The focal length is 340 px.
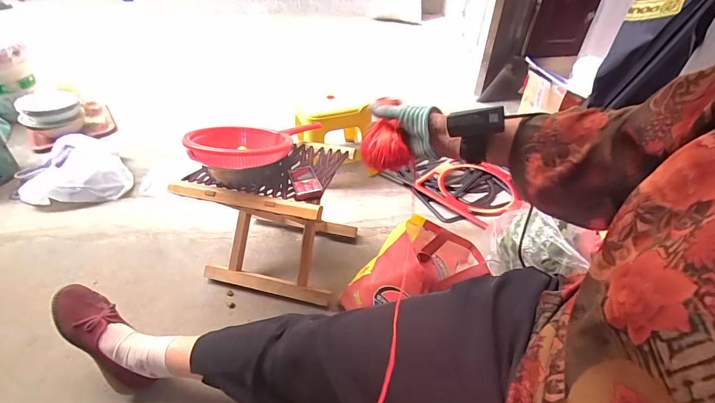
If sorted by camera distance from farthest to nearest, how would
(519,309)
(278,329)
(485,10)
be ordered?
(485,10)
(278,329)
(519,309)

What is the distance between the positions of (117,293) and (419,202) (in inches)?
35.85

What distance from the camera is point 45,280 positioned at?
0.91 metres

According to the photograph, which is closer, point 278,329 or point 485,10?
point 278,329

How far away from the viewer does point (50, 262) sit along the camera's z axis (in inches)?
37.11

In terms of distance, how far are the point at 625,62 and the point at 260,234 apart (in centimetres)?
114.2

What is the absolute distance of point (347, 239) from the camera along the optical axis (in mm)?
1013

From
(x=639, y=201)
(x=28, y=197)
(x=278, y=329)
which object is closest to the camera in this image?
(x=639, y=201)

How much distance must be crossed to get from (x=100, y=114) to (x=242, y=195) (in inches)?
55.98

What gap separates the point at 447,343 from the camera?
38.1cm

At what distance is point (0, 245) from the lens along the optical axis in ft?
3.28

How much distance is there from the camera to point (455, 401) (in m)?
0.36

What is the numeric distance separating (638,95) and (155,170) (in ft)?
5.04

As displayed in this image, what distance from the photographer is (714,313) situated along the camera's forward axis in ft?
0.51

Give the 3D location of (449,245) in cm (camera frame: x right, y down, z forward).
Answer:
(22.1, 10.5, 81.7)

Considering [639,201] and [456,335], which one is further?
[456,335]

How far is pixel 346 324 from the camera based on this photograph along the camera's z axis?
446mm

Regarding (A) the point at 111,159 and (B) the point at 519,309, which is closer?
(B) the point at 519,309

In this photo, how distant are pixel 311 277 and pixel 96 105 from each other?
1681 mm

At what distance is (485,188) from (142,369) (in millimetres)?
1108

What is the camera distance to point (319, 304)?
2.752 feet

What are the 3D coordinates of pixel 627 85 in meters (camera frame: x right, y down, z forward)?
(0.740, -0.317, 0.938)

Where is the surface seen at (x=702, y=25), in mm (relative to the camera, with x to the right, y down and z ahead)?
(744, -379, 736)
